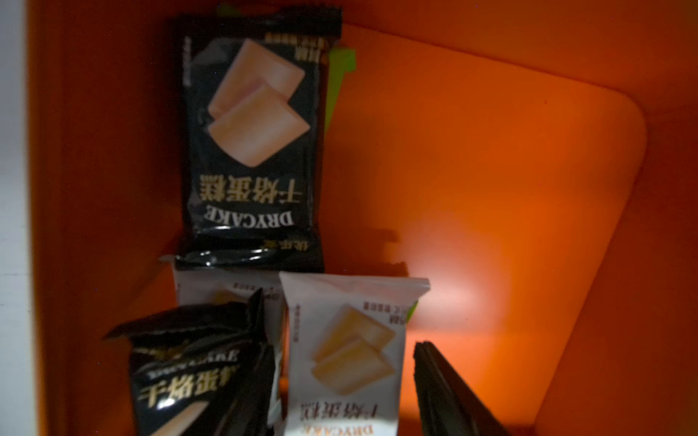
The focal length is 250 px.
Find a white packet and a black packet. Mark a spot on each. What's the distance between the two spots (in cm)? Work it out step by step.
White packet: pixel (347, 312), depth ≈ 8.3 cm
Black packet: pixel (248, 208), depth ≈ 7.7 cm
Gap in the image plane ≈ 4.6 cm
Depth gap = 8.3 − 7.7 = 0.6 cm
Total distance = √(gap in the image plane² + depth gap²) = √(4.6² + 0.6²) = 4.6 cm
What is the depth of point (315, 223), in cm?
8.3
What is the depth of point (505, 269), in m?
0.110
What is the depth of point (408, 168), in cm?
10.4
